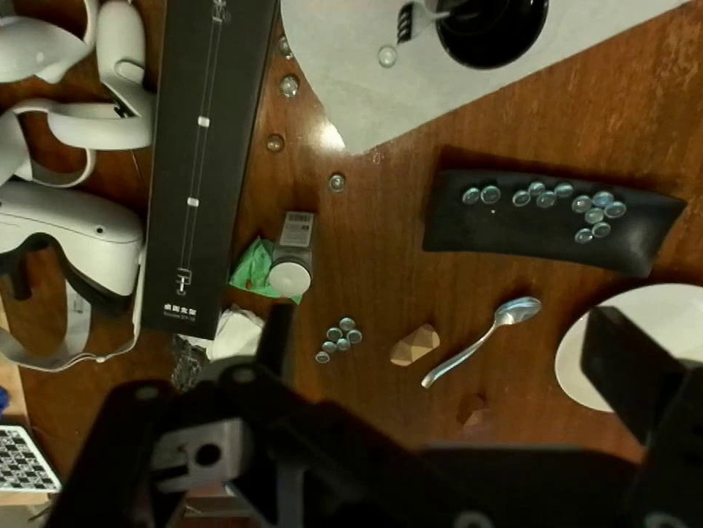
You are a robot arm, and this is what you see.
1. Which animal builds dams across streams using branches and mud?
The beaver
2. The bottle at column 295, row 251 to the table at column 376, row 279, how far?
approx 6.1 inches
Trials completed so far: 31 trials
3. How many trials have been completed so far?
31 trials have been completed so far.
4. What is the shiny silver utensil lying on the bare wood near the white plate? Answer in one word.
Spoon
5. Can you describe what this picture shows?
A view from above of a wooden table scattered with glass beads, tableware, a long box and a white VR headset with its controllers, with dark gripper parts in the foreground.
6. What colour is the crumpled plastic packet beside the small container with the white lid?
The crumpled packet is green.
